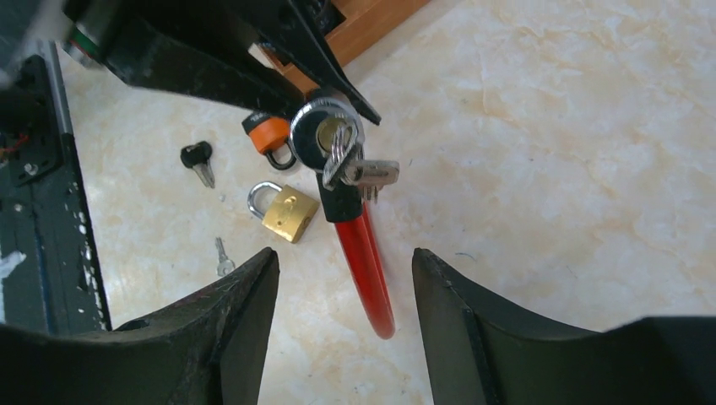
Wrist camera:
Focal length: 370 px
In this image, is the brass padlock seen at (291, 210) less than 40 cm from the tips of the fingers? Yes or no? Yes.
In this image, is the small key seen at (195, 152) less than 20 cm from the tips of the fingers? Yes or no? No.
In this image, is the orange padlock seen at (267, 128) less than 10 cm from the tips of the fingers? Yes or no? No.
